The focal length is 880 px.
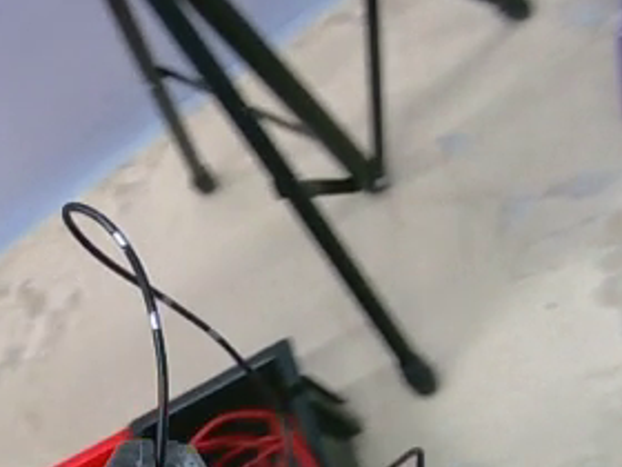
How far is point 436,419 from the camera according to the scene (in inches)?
20.35

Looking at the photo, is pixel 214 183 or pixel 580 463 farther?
pixel 214 183

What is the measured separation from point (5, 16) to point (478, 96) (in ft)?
1.184

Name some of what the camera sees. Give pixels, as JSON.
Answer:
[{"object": "dark strand", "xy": [158, 348]}]

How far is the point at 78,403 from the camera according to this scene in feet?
2.177

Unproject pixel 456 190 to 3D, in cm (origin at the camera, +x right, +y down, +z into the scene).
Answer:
(9.0, -2.6, 58.4)

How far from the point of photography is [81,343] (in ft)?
2.272

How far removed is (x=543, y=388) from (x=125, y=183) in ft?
1.329

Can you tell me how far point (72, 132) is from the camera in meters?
0.774

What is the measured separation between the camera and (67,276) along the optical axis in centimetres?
73.7

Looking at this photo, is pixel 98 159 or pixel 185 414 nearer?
pixel 185 414

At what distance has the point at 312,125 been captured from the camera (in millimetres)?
544

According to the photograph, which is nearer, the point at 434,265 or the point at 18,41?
the point at 434,265

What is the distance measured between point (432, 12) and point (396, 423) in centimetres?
30.1

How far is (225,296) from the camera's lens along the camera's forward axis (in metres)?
0.639

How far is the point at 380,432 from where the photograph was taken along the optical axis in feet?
1.736

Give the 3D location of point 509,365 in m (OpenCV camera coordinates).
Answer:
(0.111, 0.076, 0.512)

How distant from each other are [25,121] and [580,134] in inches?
17.70
